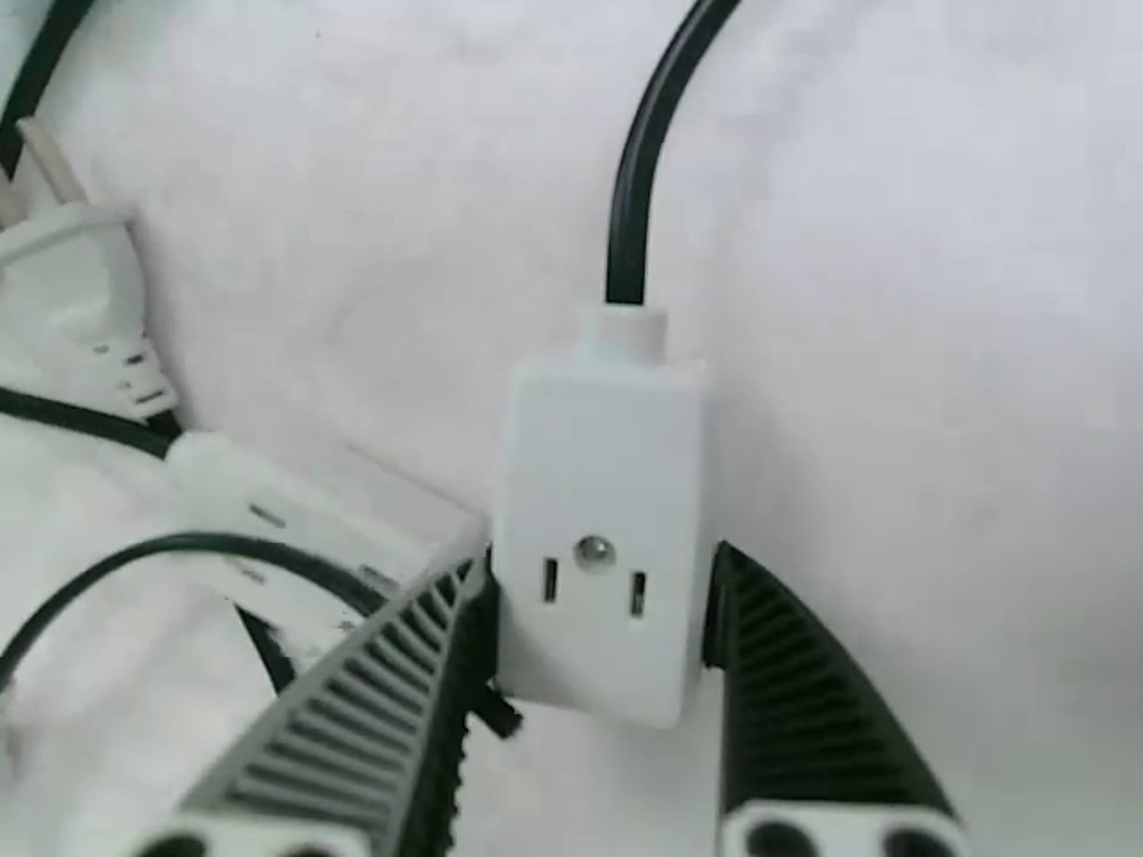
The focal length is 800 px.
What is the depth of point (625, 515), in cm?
10.4
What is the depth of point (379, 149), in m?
0.134
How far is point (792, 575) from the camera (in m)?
0.141
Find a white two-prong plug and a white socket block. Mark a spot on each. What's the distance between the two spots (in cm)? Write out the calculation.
White two-prong plug: at (68, 263), depth ≈ 13.9 cm
White socket block: at (600, 534), depth ≈ 10.5 cm
Offset in the image plane ≈ 10.0 cm
Depth offset = 13.9 − 10.5 = 3.4 cm
Distance = √(offset in the image plane² + depth offset²) = √(10.0² + 3.4²) = 10.6 cm
